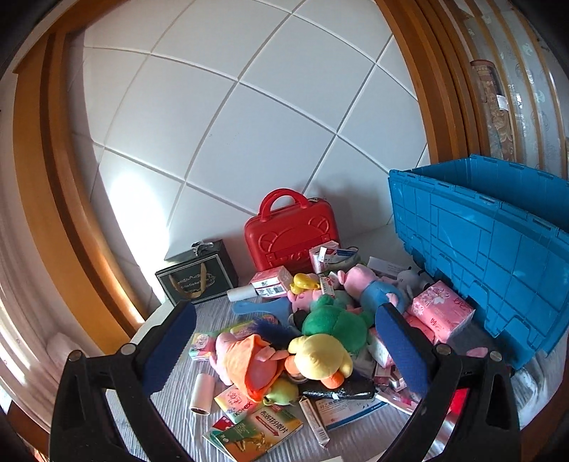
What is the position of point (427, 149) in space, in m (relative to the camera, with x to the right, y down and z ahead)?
(0.697, -0.445, 0.824)

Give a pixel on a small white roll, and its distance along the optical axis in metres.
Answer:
(203, 395), 0.371 metres

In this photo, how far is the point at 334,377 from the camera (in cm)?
30.4

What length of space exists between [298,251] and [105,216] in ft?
2.67

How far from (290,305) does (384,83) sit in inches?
37.99

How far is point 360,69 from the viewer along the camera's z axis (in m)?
0.66

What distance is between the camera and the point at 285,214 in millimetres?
673

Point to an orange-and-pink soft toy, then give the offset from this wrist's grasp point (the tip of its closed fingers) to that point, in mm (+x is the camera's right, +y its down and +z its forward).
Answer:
(249, 363), offset (-59, 177, 203)

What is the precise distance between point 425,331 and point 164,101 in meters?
1.03

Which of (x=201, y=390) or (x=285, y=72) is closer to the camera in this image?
(x=201, y=390)

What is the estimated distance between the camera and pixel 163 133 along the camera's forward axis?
0.64 m

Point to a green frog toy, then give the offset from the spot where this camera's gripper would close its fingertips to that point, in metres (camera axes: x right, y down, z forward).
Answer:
(334, 325), offset (0.090, 0.115, 0.227)

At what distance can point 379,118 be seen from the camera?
29.37 inches

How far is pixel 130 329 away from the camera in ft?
2.50

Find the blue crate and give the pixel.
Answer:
(498, 256)

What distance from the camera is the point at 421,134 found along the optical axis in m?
0.79

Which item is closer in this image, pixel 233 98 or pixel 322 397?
pixel 322 397

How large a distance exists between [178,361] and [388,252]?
2.561 feet

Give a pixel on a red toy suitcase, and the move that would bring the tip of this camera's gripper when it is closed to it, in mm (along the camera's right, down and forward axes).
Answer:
(292, 235), offset (26, -52, 543)

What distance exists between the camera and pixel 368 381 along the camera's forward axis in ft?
0.97

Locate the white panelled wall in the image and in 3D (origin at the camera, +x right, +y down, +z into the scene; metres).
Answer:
(249, 107), at (-0.122, -0.477, 0.669)

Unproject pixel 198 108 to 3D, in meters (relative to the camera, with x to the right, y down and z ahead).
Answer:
(-0.307, -0.475, 0.638)

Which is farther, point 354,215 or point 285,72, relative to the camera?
point 354,215
